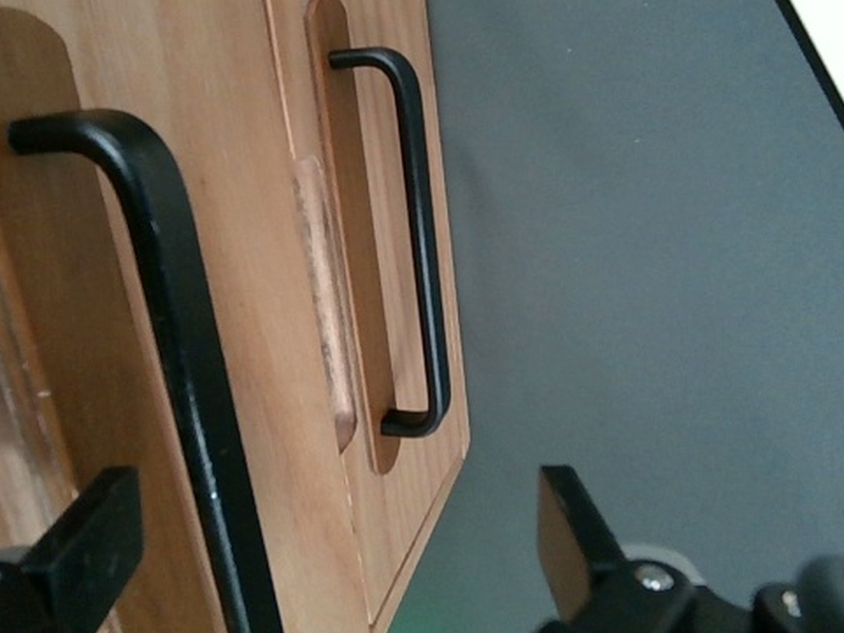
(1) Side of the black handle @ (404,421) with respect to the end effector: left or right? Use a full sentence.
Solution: In the photo, the black handle @ (404,421) is found to the right of the gripper.
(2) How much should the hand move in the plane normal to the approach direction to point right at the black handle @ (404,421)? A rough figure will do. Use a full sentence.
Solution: Move the gripper 2 cm to the right and 4 cm down.
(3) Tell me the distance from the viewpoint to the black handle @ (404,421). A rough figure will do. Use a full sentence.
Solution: In camera coordinates, the black handle @ (404,421) has a depth of 30 cm.
